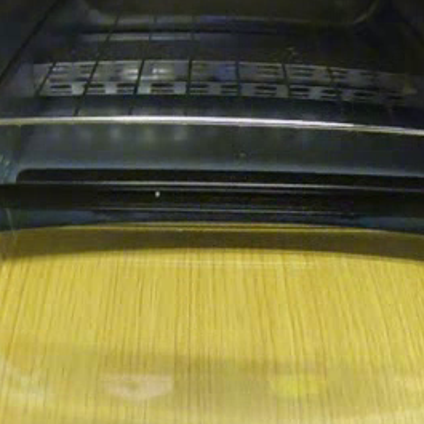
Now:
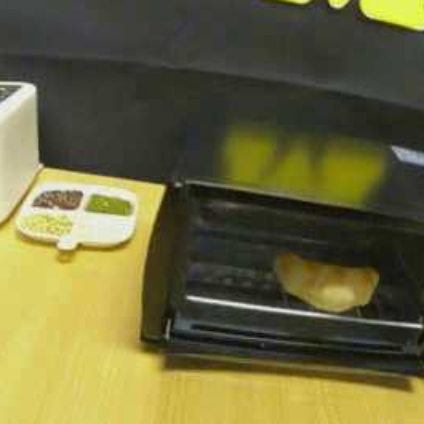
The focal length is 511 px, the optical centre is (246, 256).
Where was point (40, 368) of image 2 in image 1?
out of view
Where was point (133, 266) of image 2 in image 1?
out of view
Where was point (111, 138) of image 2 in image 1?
out of view
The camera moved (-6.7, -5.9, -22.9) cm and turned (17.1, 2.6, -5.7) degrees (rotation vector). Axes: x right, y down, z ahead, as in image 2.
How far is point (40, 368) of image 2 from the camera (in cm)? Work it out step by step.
Same point in image 1: out of view, so can't triangulate
Estimated depth ≈ 41.8 cm
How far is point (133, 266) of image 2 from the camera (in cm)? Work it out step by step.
Same point in image 1: out of view, so can't triangulate
Estimated depth ≈ 58.0 cm
